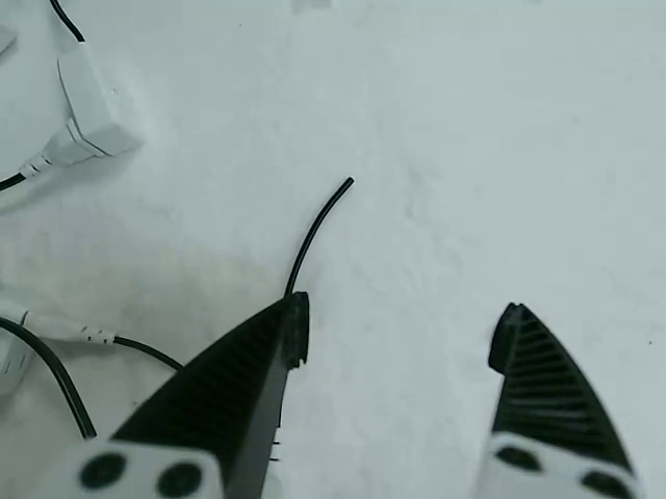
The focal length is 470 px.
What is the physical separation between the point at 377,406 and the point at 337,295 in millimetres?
55

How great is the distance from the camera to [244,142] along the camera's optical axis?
250 mm

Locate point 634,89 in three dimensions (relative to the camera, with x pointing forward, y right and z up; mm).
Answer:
(240, 156, 78)

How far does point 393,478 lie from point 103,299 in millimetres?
165

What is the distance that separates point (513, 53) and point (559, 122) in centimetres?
4.4

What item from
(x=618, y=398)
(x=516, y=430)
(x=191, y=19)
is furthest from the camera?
(x=191, y=19)

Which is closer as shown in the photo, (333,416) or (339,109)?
(333,416)

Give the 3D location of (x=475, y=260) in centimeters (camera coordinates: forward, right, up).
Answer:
(23.0, 7.2, -0.8)

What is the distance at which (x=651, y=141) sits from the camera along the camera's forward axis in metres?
0.23

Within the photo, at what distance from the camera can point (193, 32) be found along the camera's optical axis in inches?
10.41

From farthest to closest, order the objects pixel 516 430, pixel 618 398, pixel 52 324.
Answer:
pixel 52 324
pixel 618 398
pixel 516 430

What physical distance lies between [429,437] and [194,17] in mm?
252

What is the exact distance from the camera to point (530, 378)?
3.84 inches

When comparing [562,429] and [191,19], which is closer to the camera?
[562,429]

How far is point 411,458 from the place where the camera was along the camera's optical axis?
0.710ft

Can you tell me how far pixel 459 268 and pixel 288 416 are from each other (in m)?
0.11

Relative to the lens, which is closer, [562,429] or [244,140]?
[562,429]

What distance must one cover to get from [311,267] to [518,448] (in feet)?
0.54

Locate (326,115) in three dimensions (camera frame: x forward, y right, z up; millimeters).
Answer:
(250, -1, 67)

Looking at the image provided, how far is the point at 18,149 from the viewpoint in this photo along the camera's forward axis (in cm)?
25.9

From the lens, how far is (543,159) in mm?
237

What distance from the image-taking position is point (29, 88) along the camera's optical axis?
0.27 m

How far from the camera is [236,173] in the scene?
247mm
